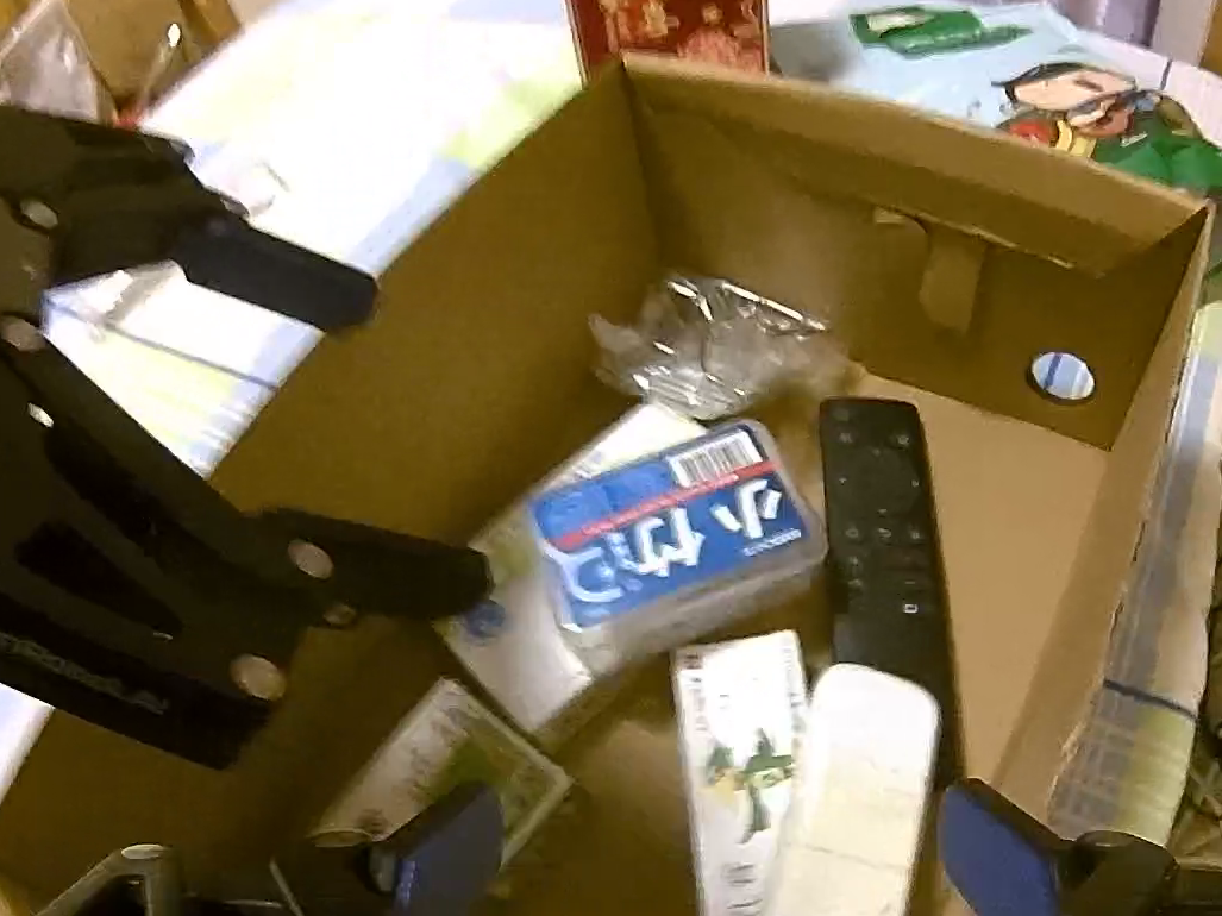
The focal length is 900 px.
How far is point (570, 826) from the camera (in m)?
0.27
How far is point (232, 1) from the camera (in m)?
0.93
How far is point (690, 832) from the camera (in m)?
0.28
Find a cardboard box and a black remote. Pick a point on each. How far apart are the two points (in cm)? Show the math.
Cardboard box: pixel (956, 253), depth ~ 28.1 cm
Black remote: pixel (883, 538), depth ~ 30.3 cm
Offset across the image ~ 9.9 cm
Depth offset = 30.3 - 28.1 = 2.2 cm
Straight-line distance = sqrt(offset across the image**2 + depth offset**2) = sqrt(9.9**2 + 2.2**2) = 10.1 cm
